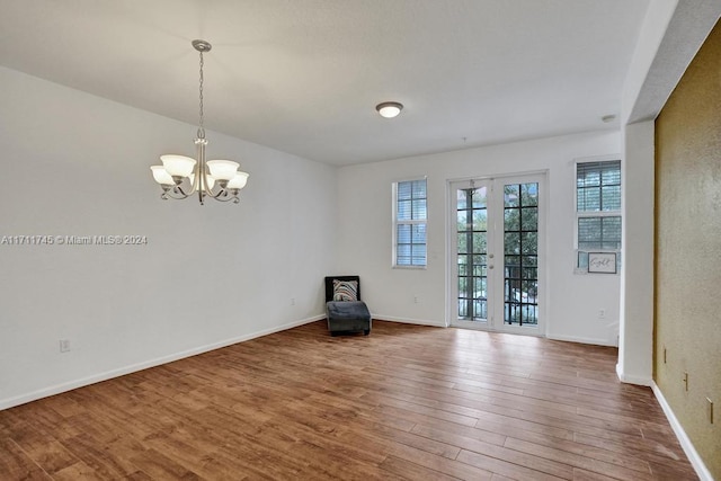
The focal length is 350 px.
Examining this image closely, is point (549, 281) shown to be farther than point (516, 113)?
Yes

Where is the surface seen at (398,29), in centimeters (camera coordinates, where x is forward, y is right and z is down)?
(231, 25, -137)

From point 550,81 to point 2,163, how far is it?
4552 millimetres

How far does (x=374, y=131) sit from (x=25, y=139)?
11.0 ft

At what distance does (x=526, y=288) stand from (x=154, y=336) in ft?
15.4

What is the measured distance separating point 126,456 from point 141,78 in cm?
284

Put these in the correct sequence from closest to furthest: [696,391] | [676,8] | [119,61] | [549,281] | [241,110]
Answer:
[676,8] < [696,391] < [119,61] < [241,110] < [549,281]

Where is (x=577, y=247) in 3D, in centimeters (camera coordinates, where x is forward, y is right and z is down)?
(457, 279, 9)

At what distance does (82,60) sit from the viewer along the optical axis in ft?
8.82

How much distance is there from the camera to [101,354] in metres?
3.38

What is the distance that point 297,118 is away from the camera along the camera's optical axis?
3949 mm

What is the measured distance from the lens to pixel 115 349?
348 cm

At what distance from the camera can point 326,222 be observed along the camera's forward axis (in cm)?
627

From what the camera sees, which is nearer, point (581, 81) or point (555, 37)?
point (555, 37)

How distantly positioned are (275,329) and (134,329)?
1.96 m

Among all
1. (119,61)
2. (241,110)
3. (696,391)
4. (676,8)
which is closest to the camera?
(676,8)

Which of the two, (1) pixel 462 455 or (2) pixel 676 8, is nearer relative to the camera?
(2) pixel 676 8

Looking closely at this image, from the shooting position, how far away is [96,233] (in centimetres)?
336

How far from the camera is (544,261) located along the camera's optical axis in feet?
15.7

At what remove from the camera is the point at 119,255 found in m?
3.53

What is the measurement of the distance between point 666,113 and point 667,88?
0.35 meters

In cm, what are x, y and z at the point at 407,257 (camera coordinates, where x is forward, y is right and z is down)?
(593, 78, 28)

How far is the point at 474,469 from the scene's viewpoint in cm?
203
